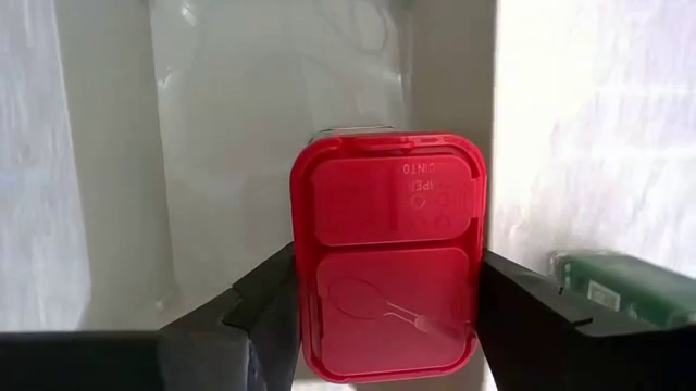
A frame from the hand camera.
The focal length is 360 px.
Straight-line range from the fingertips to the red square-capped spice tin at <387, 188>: 3 cm.
